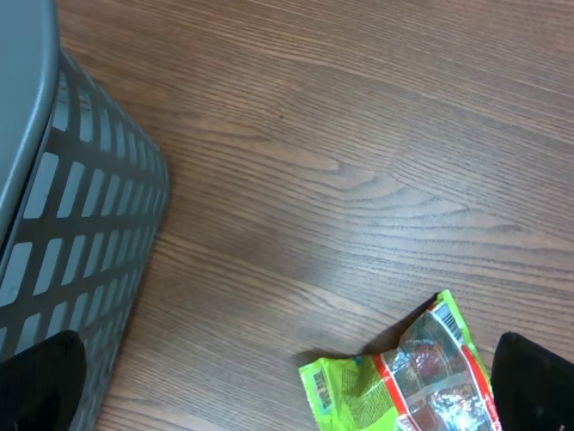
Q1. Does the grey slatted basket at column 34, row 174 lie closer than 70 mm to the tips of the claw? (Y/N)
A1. N

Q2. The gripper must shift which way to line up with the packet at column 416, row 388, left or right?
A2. right

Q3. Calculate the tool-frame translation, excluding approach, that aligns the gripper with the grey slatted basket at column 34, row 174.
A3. 7.1 cm to the left; 3.4 cm up

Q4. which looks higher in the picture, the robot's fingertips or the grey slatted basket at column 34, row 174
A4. the grey slatted basket at column 34, row 174

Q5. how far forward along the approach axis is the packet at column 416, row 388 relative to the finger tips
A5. 16.7 cm

